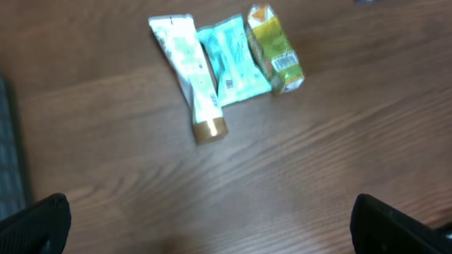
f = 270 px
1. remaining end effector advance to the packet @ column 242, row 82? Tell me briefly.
The packet @ column 242, row 82: 32.5 cm.
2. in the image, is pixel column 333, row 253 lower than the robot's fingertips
Yes.
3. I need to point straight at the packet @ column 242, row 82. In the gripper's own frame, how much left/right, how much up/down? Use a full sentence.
It's 5.6 cm to the right and 6.9 cm down in the gripper's frame.
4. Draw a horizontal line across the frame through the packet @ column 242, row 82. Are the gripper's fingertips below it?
Yes.
